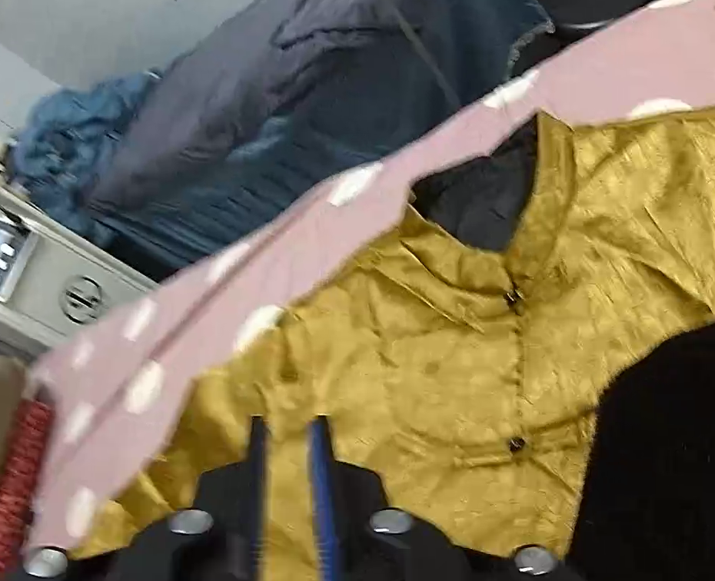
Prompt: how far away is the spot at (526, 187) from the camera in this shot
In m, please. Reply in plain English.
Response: The camera is separated from the spot at (526, 187) by 0.317 metres.

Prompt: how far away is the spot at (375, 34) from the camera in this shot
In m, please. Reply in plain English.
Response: The camera is separated from the spot at (375, 34) by 0.689 metres.

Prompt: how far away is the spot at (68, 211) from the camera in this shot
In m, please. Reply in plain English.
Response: The camera is separated from the spot at (68, 211) by 1.534 metres.

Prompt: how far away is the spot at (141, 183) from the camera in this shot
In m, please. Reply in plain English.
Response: The camera is separated from the spot at (141, 183) by 1.335 metres.

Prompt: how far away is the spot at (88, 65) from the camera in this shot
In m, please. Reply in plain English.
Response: The camera is separated from the spot at (88, 65) by 1.959 metres.

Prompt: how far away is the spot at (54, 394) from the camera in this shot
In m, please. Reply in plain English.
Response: The camera is separated from the spot at (54, 394) by 0.767 metres.

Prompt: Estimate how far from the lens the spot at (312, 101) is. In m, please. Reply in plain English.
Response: From the lens, the spot at (312, 101) is about 0.852 metres away.

